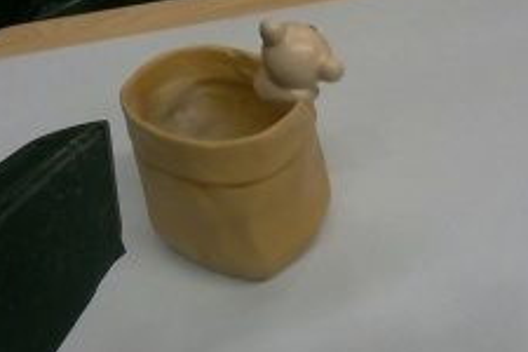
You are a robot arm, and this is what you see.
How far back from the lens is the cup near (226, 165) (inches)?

The cup near (226, 165) has a depth from the camera of 7.3 inches.

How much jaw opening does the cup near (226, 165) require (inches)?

The breadth of the cup near (226, 165) is about 2.8 inches.

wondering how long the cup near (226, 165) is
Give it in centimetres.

The longest side of the cup near (226, 165) is approximately 10.8 centimetres.

